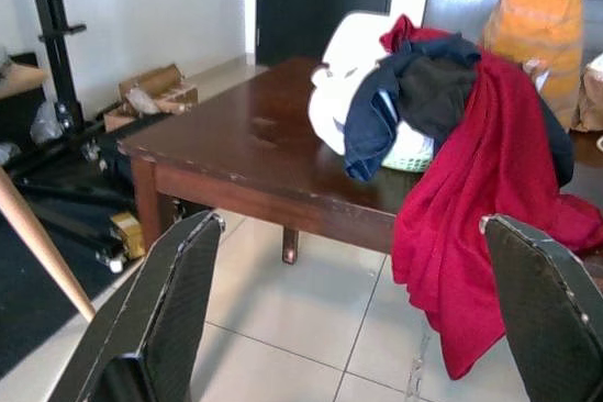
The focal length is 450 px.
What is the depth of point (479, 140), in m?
0.499
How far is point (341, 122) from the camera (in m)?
0.606
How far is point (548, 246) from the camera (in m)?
0.087
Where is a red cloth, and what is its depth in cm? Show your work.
Position in the image: (491, 168)
Edges: (392, 262), (551, 165)
Size in the image = √((551 − 392)² + (262 − 165)²) = 186 px
Physical size ≈ 21.2 cm
Depth = focal length × physical size / size in the image = 450 × 21.2 / 186 = 51.3 cm
